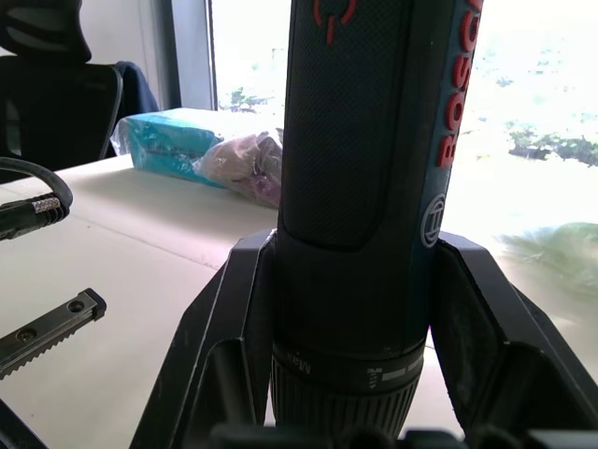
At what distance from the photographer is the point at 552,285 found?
0.342m

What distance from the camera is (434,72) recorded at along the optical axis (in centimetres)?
6.1

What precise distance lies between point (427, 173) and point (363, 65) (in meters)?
0.022

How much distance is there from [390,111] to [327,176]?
0.053 ft

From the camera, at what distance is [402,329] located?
77 mm

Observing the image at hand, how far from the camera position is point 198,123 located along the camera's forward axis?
0.567 m

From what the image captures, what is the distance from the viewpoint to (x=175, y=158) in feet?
1.927

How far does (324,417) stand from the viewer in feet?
0.278

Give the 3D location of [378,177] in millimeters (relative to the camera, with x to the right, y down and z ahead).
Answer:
(15, -8, 66)

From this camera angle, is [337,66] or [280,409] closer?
[337,66]

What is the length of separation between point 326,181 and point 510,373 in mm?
45

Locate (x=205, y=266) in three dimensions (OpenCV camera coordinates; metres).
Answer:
(-0.092, 0.042, 0.365)

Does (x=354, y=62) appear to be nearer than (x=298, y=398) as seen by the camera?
Yes

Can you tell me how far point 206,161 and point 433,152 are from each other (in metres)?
0.477

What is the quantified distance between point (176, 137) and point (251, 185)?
0.556 ft

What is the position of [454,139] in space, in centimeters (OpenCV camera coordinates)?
(3.0, -1.6, 6.8)

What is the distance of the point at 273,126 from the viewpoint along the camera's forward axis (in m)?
0.459

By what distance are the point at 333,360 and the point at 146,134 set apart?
61.1 centimetres

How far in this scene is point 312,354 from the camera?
81 mm

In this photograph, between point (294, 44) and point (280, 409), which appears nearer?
point (294, 44)

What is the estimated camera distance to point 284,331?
84mm
